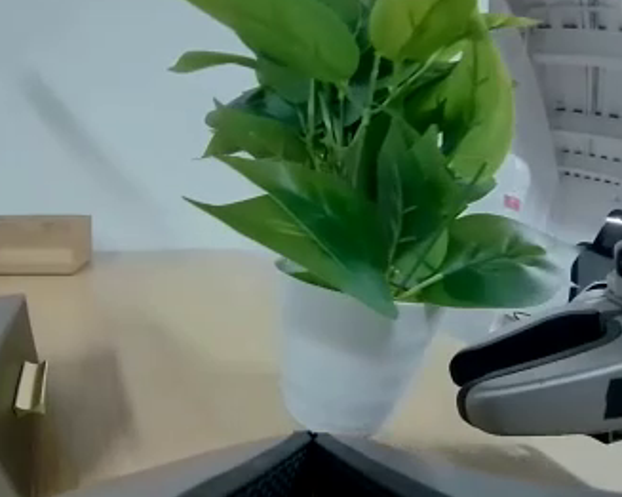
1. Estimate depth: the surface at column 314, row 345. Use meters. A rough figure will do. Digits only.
0.14
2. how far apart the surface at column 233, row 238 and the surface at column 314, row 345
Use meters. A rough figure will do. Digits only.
0.62
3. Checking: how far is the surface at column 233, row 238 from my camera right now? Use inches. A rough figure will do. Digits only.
28
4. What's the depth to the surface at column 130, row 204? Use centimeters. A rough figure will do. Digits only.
55
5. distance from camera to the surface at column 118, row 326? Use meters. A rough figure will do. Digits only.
0.24
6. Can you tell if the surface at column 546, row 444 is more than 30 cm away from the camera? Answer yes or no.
no
